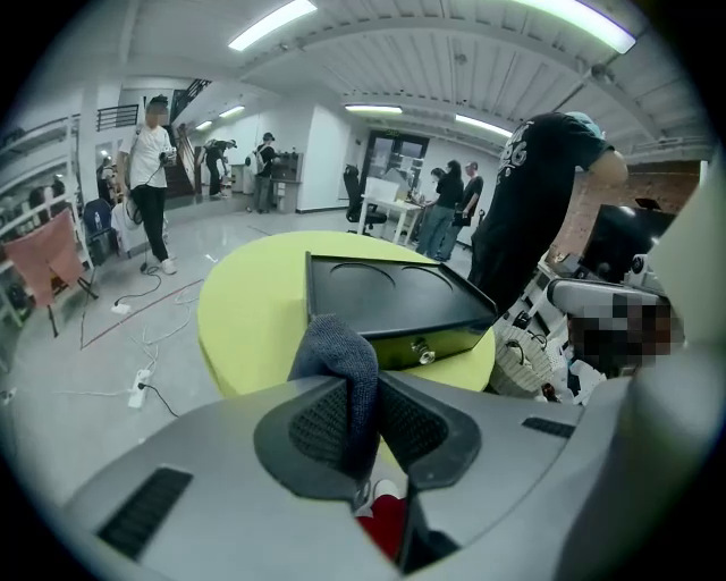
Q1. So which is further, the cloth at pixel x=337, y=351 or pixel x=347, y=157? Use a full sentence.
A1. Of the cloth at pixel x=337, y=351 and pixel x=347, y=157, the one with the larger depth is pixel x=347, y=157.

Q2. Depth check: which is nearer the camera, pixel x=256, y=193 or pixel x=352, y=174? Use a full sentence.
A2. The nearer to the camera, of pixel x=256, y=193 and pixel x=352, y=174, is pixel x=352, y=174.

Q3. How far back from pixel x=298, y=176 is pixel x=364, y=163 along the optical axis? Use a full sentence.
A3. Behind pixel x=298, y=176, at a greater camera distance, sits pixel x=364, y=163, by 5.3 ft.

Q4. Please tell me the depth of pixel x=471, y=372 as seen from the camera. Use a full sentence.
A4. In this image, the depth of pixel x=471, y=372 is roughly 0.7 ft.

